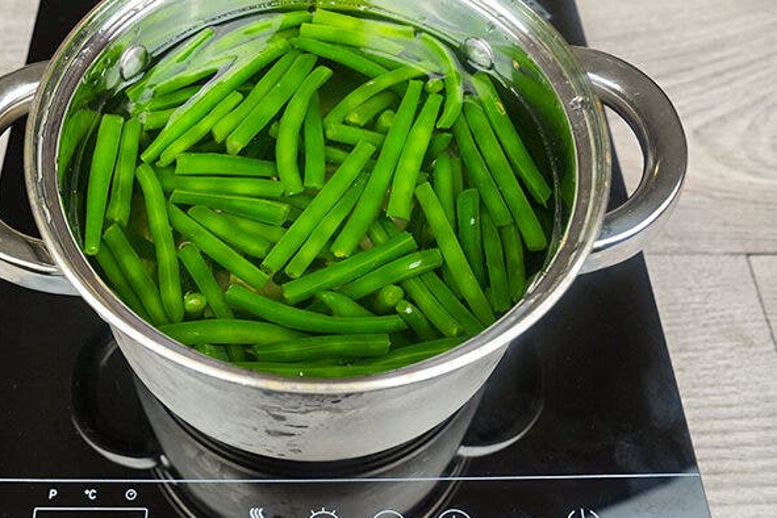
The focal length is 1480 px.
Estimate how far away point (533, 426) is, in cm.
67.4
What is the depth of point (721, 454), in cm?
68.5
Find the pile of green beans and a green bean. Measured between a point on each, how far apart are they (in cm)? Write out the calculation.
Pile of green beans: at (306, 192), depth: about 66.2 cm
Green bean: at (309, 317), depth: about 61.9 cm
Gap across the image: about 5.3 cm
Depth gap = 66.2 - 61.9 = 4.3 cm
Straight-line distance = sqrt(gap across the image^2 + depth gap^2) = sqrt(5.3^2 + 4.3^2) = 6.8 cm
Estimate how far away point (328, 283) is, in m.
0.628
